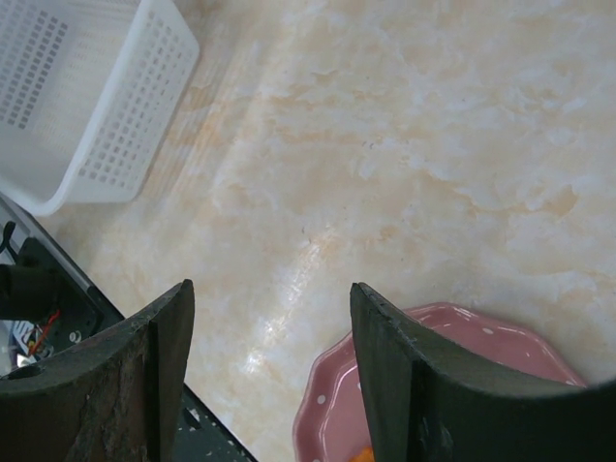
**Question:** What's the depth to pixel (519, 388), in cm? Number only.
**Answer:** 6.4

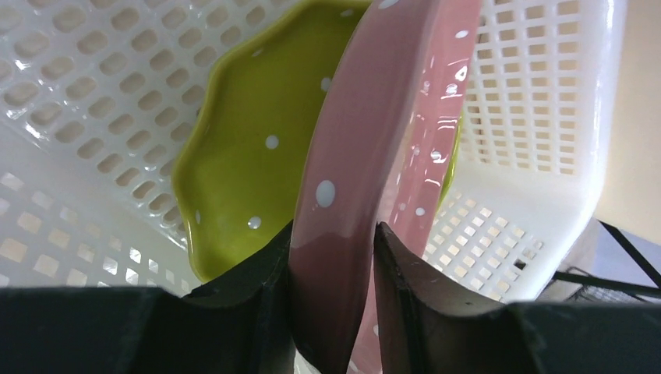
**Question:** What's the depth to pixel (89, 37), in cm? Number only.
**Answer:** 13.0

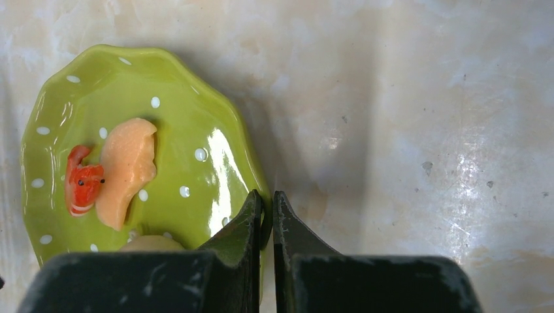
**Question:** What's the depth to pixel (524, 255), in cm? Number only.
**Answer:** 12.0

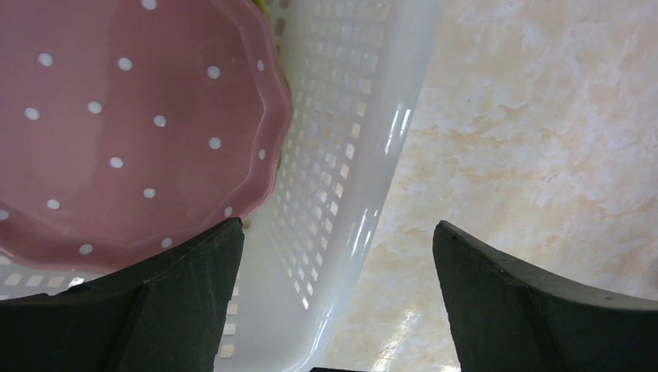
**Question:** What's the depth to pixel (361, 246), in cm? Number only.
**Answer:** 16.6

